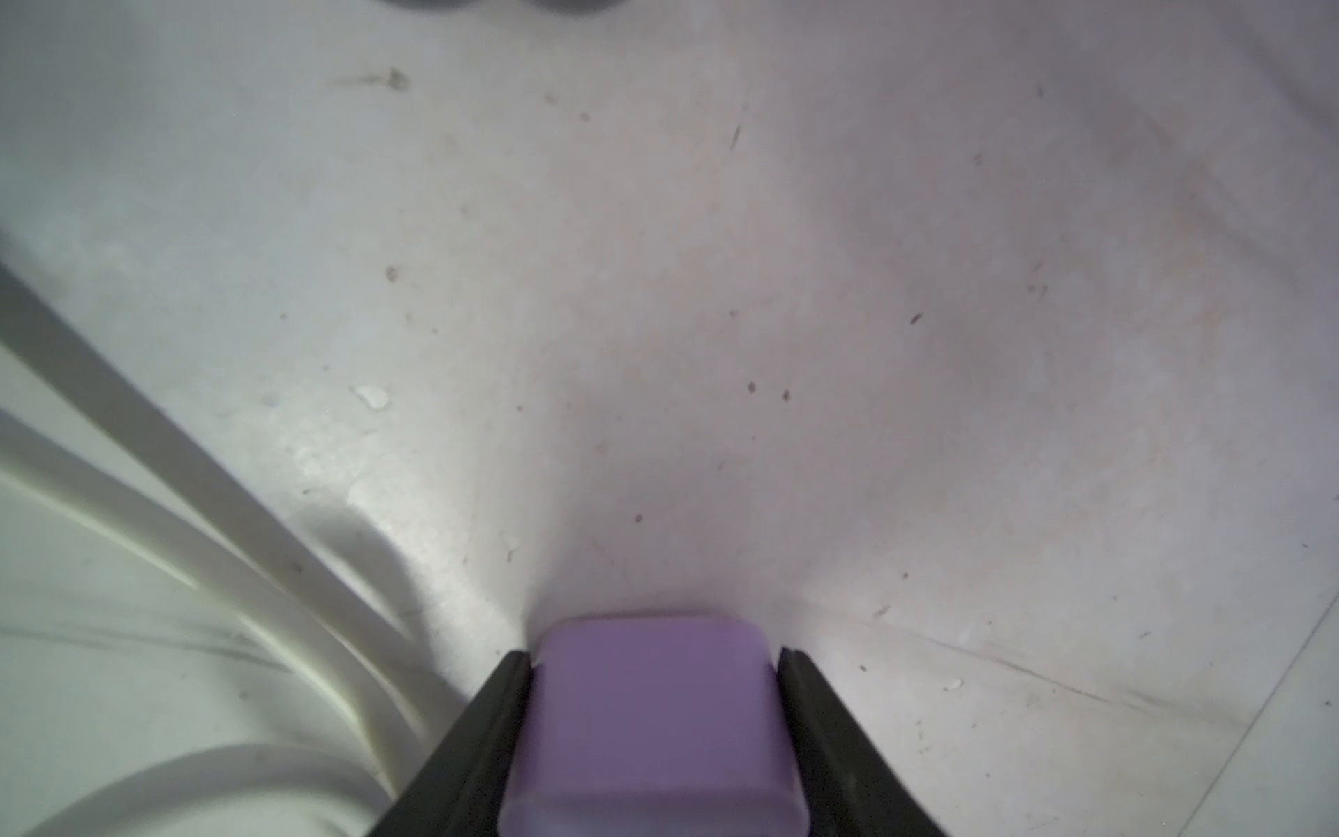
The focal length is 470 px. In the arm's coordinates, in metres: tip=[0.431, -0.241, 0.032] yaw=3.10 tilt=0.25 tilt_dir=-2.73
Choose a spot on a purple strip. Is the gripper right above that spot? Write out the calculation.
Purple strip: at (653, 732)
Where the gripper would land: (652, 640)
Offset right in the image ~ -0.005 m
Offset up in the image ~ 0.009 m, after correcting for the viewing angle (in raw pixels, the point is below the landing spot)
Image right, in the arm's axes = (cos(yaw), sin(yaw)) = (cos(3.10), sin(3.10)) = (-0.999, 0.042)
Image up, in the arm's axes = (-sin(yaw), cos(yaw)) = (-0.042, -0.999)
Move = offset right * image right + offset up * image up = -0.005 * (-0.999, 0.042) + 0.009 * (-0.042, -0.999) = (0.005, -0.009) m
Goal = tip + move = (0.431, -0.241) + (0.005, -0.009) = (0.436, -0.250) m
Length of the move = sqrt(0.005**2 + (-0.009)**2) = 0.010 m
Lined up (within 0.02 m)? 0.010 < 0.02, so yes
